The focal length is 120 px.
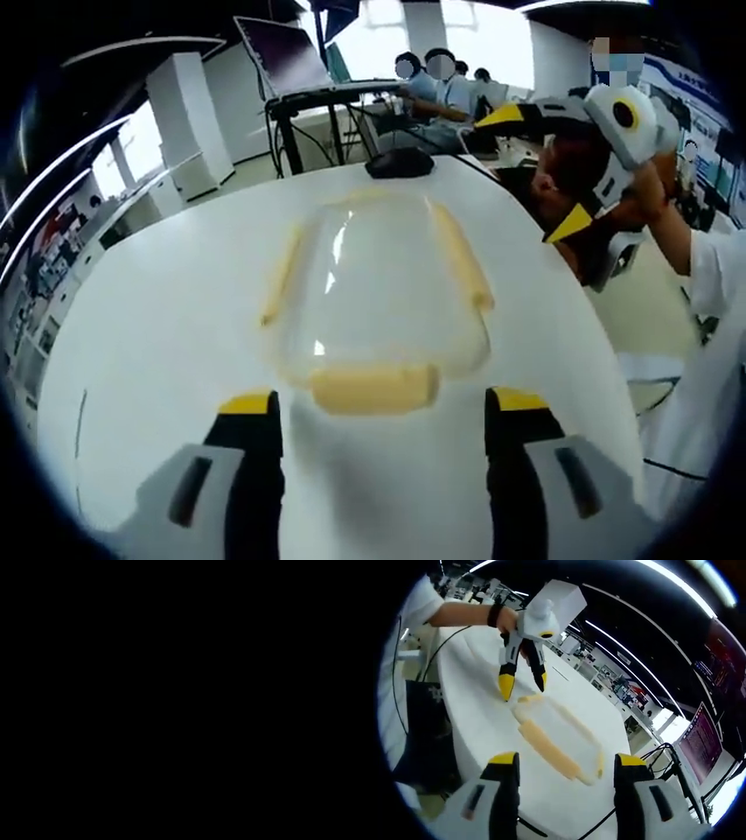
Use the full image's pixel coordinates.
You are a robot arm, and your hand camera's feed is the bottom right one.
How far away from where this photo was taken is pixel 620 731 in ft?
1.884

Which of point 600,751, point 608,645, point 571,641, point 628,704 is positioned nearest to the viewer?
point 600,751

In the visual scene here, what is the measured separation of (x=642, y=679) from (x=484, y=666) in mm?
5641

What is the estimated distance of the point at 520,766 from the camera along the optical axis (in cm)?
13.4

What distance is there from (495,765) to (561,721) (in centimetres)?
22.3

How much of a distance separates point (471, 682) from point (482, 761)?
148 mm

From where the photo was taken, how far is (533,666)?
278 millimetres

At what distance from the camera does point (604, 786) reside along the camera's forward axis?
19.0 centimetres

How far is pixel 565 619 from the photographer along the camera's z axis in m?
3.158

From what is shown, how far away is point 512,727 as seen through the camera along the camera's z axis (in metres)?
0.176

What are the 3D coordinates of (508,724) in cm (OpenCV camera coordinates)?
(-9.0, 3.6, 17.5)

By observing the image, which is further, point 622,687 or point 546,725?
point 622,687

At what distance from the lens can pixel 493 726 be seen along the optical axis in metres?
0.152

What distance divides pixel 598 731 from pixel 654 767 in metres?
3.849

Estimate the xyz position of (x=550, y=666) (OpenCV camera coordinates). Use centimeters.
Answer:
(-8.3, -19.6, 66.2)

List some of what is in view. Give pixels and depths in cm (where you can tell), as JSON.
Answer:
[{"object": "screen", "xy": [699, 741]}, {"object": "box", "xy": [559, 738], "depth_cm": 23.4}, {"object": "black cable", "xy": [668, 745]}, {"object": "long side latch", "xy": [548, 747], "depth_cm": 18.7}]

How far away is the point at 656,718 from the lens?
14.687ft

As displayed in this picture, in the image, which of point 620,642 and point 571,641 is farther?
point 620,642
